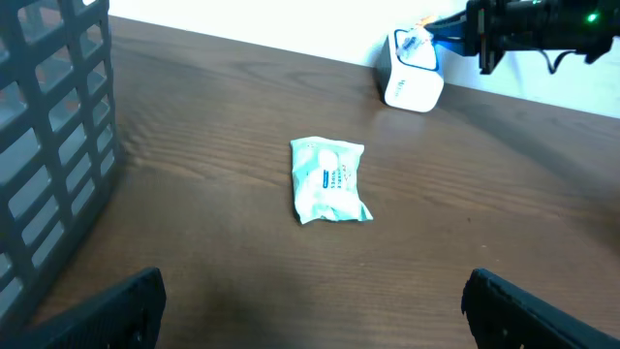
does the packet at (325,158) fall within 10 cm of gripper tips
Answer in JSON.
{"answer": false}
